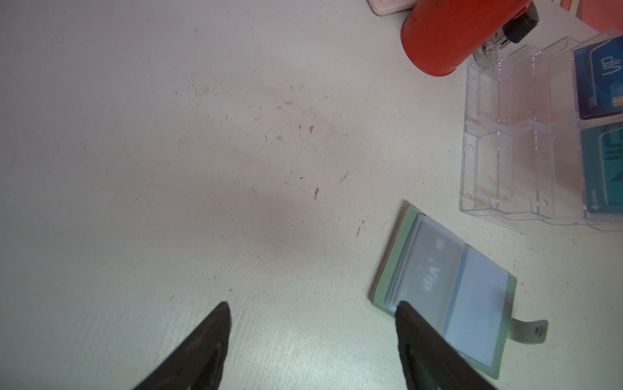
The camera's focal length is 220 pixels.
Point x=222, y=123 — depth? Approximately 210mm.
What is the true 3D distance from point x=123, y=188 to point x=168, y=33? Somewhere around 148mm.
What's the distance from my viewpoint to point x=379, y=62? Approximately 271mm.
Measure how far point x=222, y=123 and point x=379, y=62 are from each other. Somewhere around 201mm.
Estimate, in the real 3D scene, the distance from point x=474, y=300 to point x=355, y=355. Straight line: 147mm.
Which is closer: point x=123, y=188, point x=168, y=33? That's point x=123, y=188.
